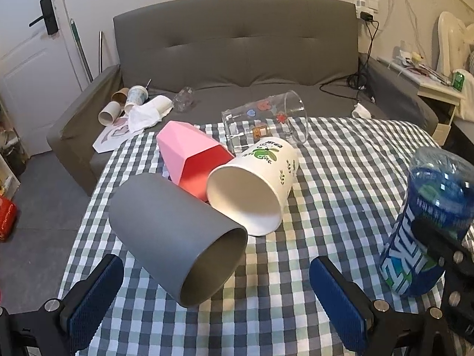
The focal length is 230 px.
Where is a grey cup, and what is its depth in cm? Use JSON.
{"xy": [176, 235], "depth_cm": 13.8}
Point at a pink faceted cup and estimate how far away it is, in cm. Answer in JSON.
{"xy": [191, 157], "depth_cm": 20.2}
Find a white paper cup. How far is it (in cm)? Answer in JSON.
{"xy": [254, 182], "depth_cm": 17.4}
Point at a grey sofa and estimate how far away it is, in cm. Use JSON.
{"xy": [235, 45], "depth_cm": 86.1}
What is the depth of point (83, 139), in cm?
72.4
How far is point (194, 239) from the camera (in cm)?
13.3
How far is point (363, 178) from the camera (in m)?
0.242
